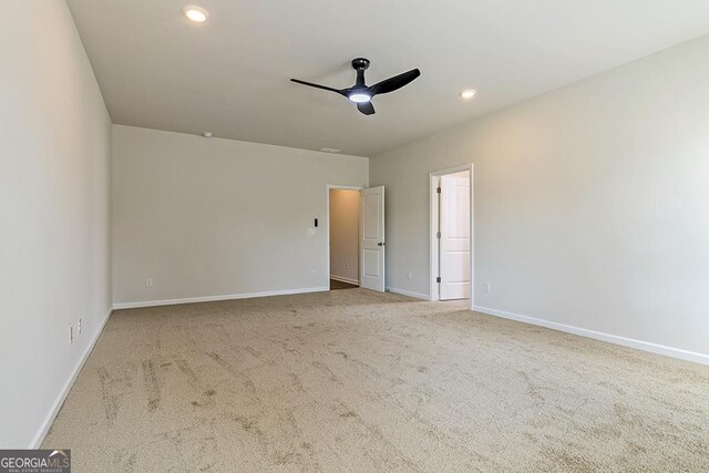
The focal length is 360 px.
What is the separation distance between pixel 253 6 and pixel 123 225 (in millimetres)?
4099

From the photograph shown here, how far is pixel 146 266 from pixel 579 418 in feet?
18.3

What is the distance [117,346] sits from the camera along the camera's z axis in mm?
3488

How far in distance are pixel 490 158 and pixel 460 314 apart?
213 cm

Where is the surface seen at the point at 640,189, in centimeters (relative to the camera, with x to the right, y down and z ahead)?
(267, -43, 335)

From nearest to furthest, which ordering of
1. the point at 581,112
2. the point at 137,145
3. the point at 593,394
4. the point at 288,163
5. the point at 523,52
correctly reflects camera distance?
1. the point at 593,394
2. the point at 523,52
3. the point at 581,112
4. the point at 137,145
5. the point at 288,163

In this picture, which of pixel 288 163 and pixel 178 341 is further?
pixel 288 163

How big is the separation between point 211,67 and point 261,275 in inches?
145

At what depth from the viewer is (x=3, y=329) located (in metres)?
1.44

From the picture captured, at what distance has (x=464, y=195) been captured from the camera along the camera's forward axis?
606 cm

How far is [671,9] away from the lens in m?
2.61

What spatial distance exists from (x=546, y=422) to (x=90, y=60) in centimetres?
460

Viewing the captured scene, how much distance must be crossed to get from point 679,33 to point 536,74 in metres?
1.07

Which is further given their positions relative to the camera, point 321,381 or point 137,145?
point 137,145

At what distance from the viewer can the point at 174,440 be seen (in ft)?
6.16

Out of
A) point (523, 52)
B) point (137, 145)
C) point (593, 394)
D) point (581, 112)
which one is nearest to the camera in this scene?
point (593, 394)

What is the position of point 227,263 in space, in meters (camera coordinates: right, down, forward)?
(-2.12, 0.44, 6.03)

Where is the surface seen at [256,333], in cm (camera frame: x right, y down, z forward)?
(-107, 106, 392)

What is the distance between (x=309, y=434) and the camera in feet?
6.35

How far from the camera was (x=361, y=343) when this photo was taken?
3.55 m

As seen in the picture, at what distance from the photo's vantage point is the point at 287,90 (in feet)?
13.1

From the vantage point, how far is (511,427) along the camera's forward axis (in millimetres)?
2012

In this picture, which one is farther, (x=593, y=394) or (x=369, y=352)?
(x=369, y=352)
